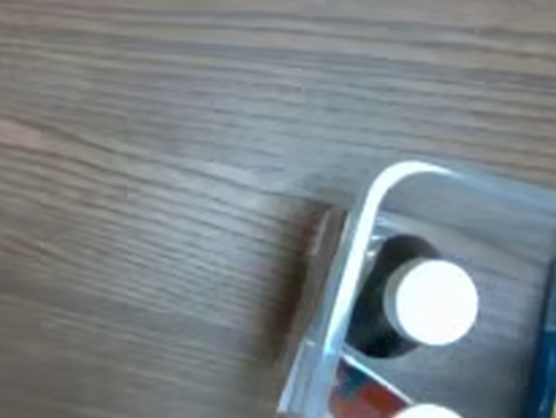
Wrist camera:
Q: Depth of the spot at pixel (188, 137) from the viewer? [centimeters]
A: 41.2 centimetres
Q: distance camera the container near (315, 356)
[centimeters]
A: 32.0 centimetres
Q: what depth is the spot at pixel (500, 77) at
[centimeters]
A: 44.2 centimetres
Q: Not the pixel distance, the real one: how far is the spot at pixel (508, 362) from the container near (315, 356)? [centimeters]
A: 15.4 centimetres
